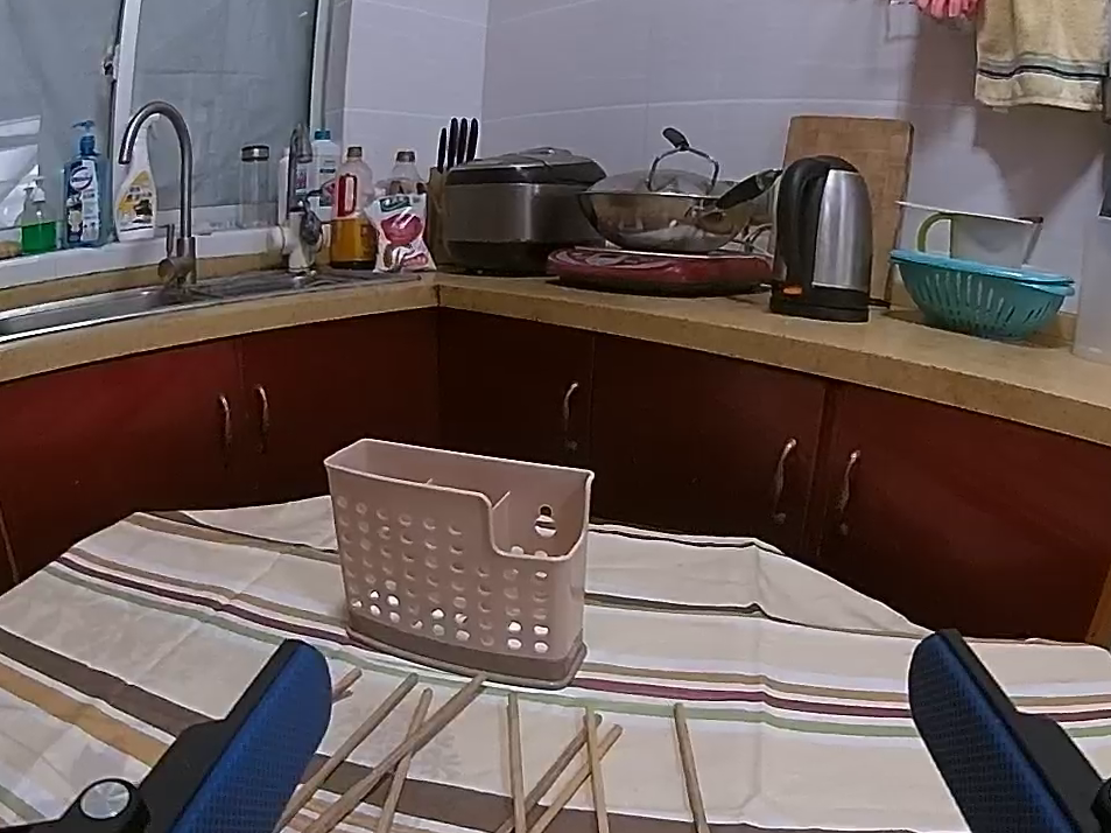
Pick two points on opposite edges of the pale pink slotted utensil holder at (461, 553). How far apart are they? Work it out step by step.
True span ≈ 15.7 cm
Edge pixels: (439, 665), (469, 455)
Apparent span = sqrt((469 - 439)^2 + (665 - 455)^2) = 212 px
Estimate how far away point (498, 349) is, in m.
1.142
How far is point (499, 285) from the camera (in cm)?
116.8
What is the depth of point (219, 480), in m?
0.951
